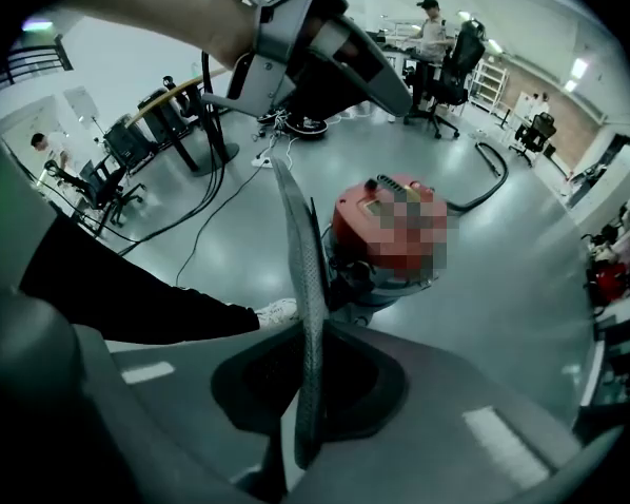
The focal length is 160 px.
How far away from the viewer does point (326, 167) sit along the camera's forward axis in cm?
98.7

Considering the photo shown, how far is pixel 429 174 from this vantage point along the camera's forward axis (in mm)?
847

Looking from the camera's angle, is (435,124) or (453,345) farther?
(435,124)

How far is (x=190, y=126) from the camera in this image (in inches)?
102.84

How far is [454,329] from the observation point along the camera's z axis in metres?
0.477

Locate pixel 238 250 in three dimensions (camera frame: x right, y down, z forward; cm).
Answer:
(-39.0, -0.5, 77.0)

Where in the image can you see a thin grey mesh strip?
(304, 294)

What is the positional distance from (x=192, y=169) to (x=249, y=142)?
2.129ft

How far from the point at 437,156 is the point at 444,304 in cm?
113.1

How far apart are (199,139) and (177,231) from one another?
2.068 m

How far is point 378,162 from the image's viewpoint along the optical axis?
94.4cm

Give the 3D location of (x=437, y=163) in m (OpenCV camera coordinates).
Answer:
(0.907, -0.642, 0.890)

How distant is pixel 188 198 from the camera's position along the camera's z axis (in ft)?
3.500

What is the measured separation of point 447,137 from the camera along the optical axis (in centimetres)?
106.1

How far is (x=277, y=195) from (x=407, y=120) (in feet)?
5.070

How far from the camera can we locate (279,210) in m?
0.861

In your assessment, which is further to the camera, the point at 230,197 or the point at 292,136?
the point at 292,136

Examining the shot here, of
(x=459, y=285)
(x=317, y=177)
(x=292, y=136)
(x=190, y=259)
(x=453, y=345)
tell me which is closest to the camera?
(x=453, y=345)
